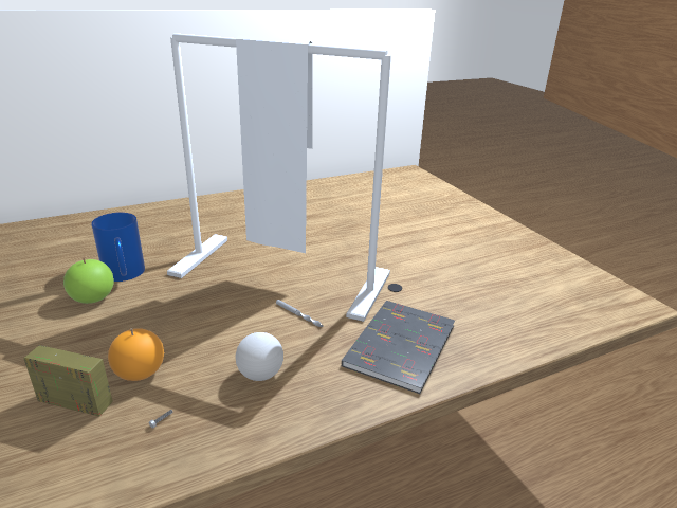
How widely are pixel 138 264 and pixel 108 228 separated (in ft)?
0.282

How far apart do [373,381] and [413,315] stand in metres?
0.158

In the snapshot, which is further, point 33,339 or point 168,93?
point 168,93

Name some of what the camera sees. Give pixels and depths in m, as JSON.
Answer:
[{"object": "mug", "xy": [119, 245], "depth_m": 0.865}, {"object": "box", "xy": [69, 380], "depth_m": 0.629}, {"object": "book", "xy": [400, 346], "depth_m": 0.768}, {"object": "ball", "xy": [259, 356], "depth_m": 0.676}]

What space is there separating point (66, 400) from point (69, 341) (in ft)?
0.485

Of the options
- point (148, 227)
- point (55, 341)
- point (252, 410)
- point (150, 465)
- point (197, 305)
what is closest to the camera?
point (150, 465)

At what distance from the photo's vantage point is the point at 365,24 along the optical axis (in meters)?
1.266

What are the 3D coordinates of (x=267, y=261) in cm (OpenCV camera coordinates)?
(-13.7, 1.5, 99.8)

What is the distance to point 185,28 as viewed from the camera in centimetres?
109.5

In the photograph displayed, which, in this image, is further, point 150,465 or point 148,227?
point 148,227

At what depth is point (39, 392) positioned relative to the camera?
65.6cm

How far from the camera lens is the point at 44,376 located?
2.092ft

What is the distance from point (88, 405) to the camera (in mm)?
642

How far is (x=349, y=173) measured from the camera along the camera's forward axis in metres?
1.436

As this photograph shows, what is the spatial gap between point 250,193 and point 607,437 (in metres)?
1.245

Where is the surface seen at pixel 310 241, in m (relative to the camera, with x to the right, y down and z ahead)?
(-0.058, -0.025, 1.077)

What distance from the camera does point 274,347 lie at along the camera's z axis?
0.689 metres

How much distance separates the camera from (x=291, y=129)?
2.639ft
